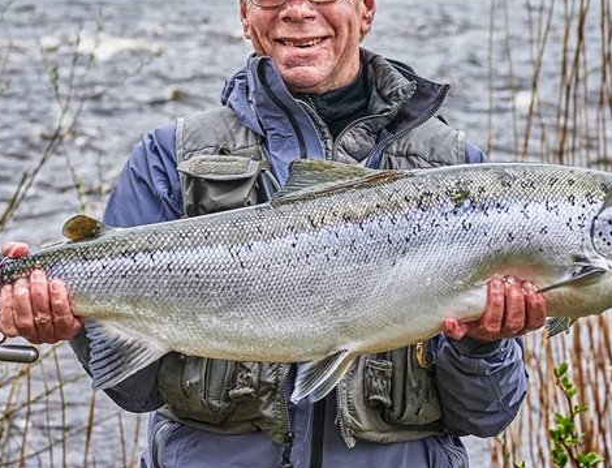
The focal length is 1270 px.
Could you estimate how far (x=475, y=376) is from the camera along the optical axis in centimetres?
290

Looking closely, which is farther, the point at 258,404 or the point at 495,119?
the point at 495,119

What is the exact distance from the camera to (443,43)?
1827 centimetres

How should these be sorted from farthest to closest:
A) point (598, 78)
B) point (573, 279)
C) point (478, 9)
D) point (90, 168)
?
point (478, 9) > point (598, 78) > point (90, 168) > point (573, 279)

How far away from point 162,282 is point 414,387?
25.0 inches

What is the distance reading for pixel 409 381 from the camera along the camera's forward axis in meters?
2.95

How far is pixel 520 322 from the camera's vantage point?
2.81m

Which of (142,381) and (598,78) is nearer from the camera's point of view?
(142,381)

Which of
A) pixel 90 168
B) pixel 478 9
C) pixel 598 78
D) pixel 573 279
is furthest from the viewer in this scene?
pixel 478 9

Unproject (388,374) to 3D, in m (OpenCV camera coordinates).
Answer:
(0.19, 0.33, 2.96)

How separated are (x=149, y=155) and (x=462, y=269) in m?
0.83

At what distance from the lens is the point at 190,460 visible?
2970mm

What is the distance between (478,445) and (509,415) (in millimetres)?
4049

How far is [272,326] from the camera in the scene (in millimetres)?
2869

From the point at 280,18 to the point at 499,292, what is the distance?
2.98ft

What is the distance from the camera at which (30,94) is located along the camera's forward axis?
14.8 metres

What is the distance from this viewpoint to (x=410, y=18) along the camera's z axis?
20.5 metres

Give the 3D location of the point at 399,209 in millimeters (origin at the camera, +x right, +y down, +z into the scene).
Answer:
(213, -57, 2897)

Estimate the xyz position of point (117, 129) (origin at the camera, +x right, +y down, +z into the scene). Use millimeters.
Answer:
(-1988, -1101, 13381)

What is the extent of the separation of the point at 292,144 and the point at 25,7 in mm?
19371

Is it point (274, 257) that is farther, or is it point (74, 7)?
point (74, 7)

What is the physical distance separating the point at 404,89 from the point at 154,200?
2.20 ft

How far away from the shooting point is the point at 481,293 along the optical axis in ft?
9.26
